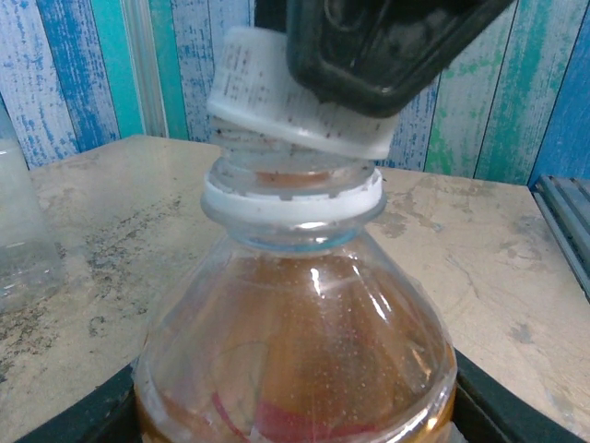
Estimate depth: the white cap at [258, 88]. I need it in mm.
50
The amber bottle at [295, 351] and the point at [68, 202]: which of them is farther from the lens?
point at [68, 202]
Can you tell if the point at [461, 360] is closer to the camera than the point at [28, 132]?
Yes.
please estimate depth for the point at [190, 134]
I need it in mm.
769
